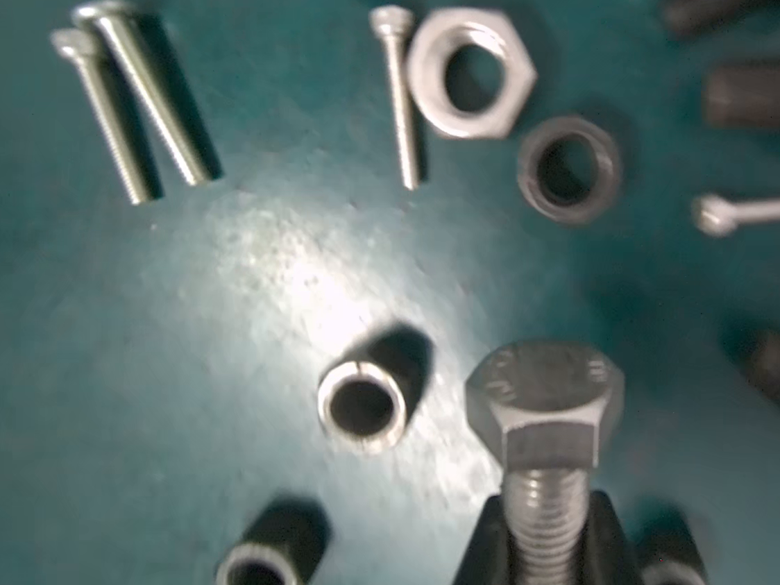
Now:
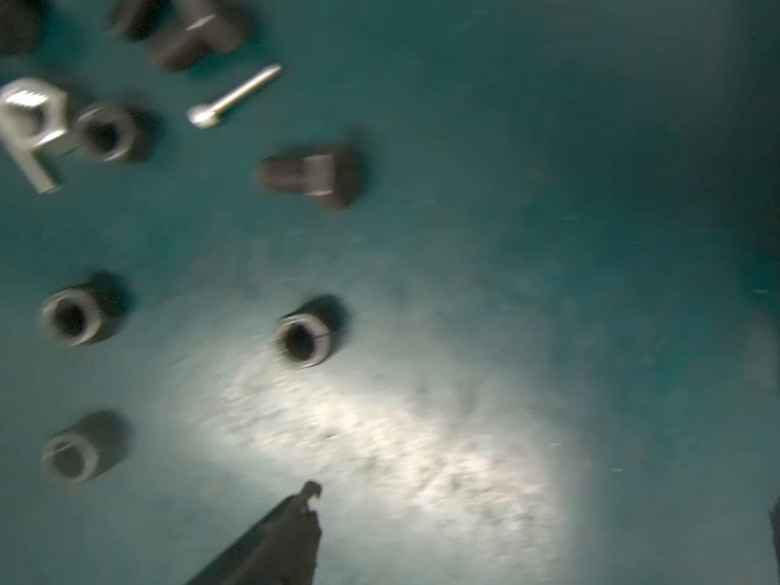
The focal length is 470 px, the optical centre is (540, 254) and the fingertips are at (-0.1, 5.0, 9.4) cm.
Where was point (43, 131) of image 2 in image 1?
[478, 116]
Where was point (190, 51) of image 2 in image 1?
[774, 121]
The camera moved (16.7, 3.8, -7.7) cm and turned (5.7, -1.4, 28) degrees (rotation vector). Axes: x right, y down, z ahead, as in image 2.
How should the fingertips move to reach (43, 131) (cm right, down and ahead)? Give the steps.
Same point in image 1: (478, 116)
Lens distortion: small
Corrected for the turn = (478, 116) rotated by (-5.7, 1.4, -28) degrees = (445, 205)
Shift in x = 445 − 43 = 402 px
Pixels from centre = 445 − 540 = -95 px
Depth = (focal length × move right − pixels from centre × move ahead) / shift = (470 × 16.7 − (-95) × (-7.7)) / 402 = (7849 − 731.5) / 402 = 7117.5 / 402 = 17.7 cm
Right of the camera ≈ -18.9 cm
Down from the camera ≈ -4.4 cm
Offset = (right, down, depth) − fingertips = (-18.9, -4.4, 17.7) − (-0.1, 5.0, 9.4) = (-18.8, -9.4, 8.3) cm
Between the fingers? no
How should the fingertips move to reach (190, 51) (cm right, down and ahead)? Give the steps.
Same point in image 1: (774, 121)
Lens distortion: small
Corrected for the turn = (774, 121) rotated by (-5.7, 1.4, -28) degrees = (703, 74)
Shift in x = 703 − 190 = 513 px
Pixels from centre = 703 − 540 = 163 px
Depth = (focal length × move right − pixels from centre × move ahead) / shift = (470 × 16.7 − 163 × (-7.7)) / 513 = (7849 − (-1255.1)) / 513 = 9104.1 / 513 = 17.7 cm
Right of the camera ≈ -13.3 cm
Down from the camera ≈ -7.2 cm
Offset = (right, down, depth) − fingertips = (-13.3, -7.2, 17.7) − (-0.1, 5.0, 9.4) = (-13.2, -12.2, 8.3) cm
Between the fingers? no
